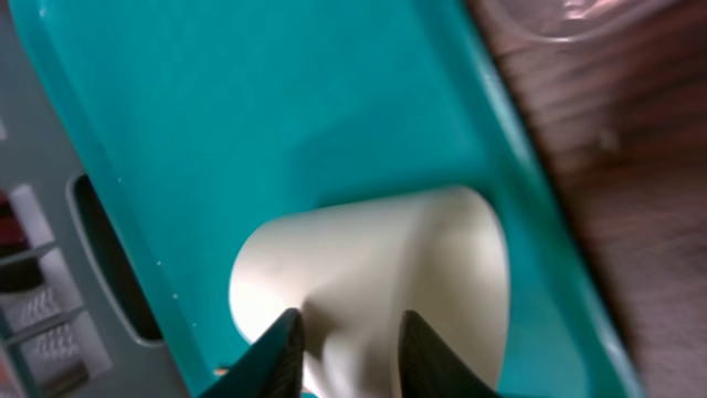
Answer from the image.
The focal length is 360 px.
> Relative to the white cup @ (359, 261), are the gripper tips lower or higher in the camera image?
lower
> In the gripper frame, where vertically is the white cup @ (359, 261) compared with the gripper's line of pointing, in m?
up 0.016
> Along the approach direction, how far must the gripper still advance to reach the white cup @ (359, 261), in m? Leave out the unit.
0.008
